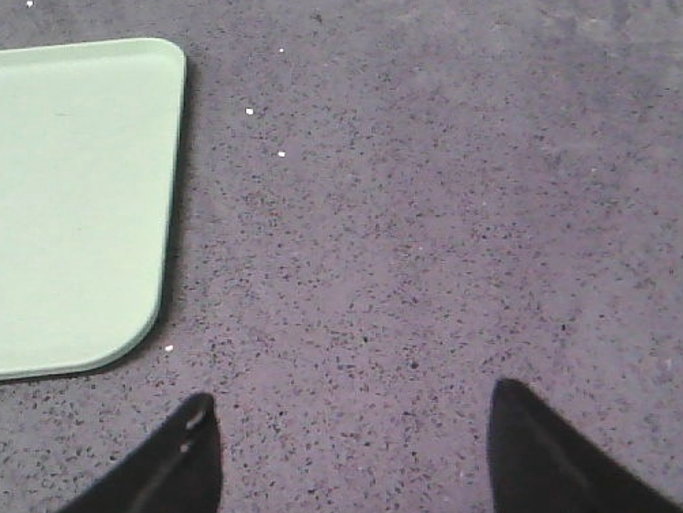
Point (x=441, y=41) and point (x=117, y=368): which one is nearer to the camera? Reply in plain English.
Between point (x=441, y=41) and point (x=117, y=368), the one that comes first in depth is point (x=117, y=368).
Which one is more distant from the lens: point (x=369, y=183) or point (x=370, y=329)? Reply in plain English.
Of point (x=369, y=183) and point (x=370, y=329), the more remote from the camera is point (x=369, y=183).
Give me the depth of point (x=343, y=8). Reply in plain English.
Judging by eye, point (x=343, y=8) is 511 millimetres from the camera.
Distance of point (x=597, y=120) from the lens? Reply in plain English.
The distance from the camera to point (x=597, y=120) is 411 millimetres.
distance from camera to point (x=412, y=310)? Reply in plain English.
From where the picture was taken, point (x=412, y=310) is about 330 millimetres away.
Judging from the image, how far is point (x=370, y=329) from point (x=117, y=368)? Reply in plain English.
Going straight from point (x=370, y=329) to point (x=117, y=368) covers 121 millimetres.
